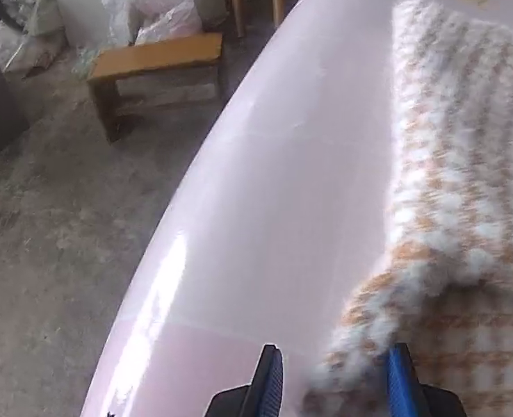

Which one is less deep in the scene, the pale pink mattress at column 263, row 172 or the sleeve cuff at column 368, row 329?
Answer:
sleeve cuff
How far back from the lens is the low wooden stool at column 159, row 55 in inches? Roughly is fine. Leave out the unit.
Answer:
35
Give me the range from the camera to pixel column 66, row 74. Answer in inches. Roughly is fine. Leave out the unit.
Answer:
50
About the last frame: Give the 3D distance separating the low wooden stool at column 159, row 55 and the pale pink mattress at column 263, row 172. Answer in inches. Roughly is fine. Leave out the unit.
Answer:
31
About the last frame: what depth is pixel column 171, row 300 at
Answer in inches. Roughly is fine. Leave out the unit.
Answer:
6
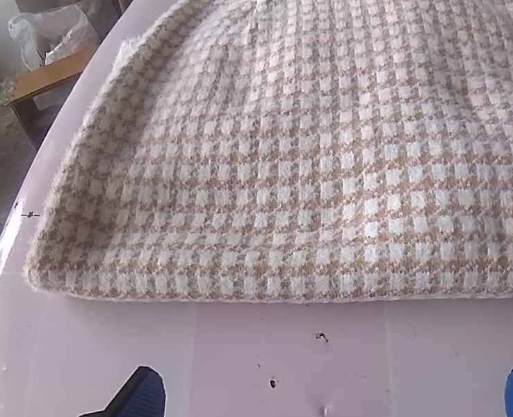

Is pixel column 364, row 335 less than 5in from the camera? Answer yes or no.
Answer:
no
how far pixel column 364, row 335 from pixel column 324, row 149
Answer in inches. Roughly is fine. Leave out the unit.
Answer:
4
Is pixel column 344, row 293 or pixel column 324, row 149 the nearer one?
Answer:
pixel column 344, row 293
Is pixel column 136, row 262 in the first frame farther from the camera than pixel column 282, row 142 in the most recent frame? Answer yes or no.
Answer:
yes
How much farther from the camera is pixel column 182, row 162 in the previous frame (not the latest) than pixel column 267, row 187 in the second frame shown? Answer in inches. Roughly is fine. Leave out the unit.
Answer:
27
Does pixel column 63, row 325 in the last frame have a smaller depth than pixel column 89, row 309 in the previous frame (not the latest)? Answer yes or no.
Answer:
yes
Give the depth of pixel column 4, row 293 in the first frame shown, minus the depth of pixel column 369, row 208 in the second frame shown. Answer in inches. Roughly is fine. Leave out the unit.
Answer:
22
